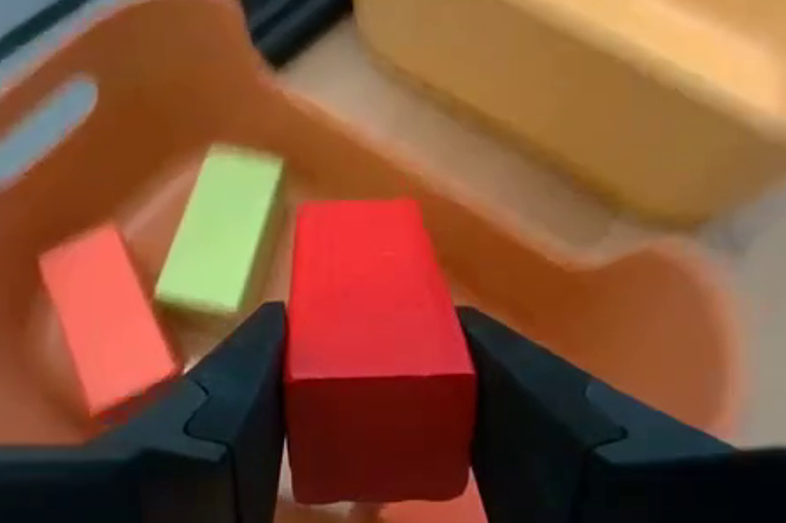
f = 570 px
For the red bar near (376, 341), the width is 0.028 meters.
